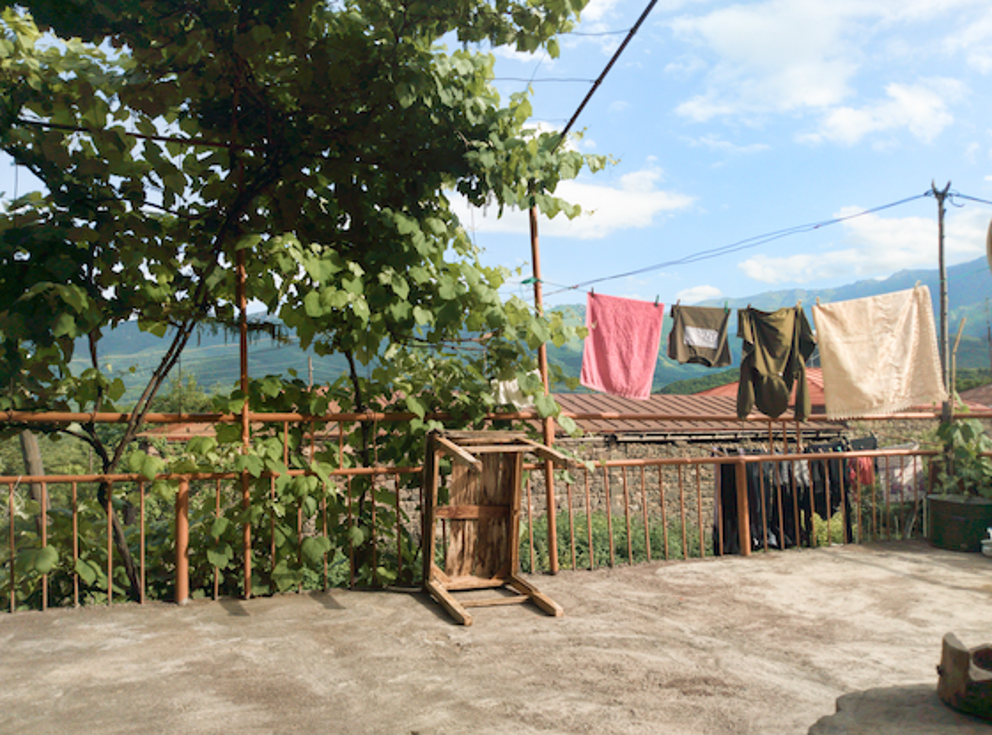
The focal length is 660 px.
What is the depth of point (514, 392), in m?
4.70
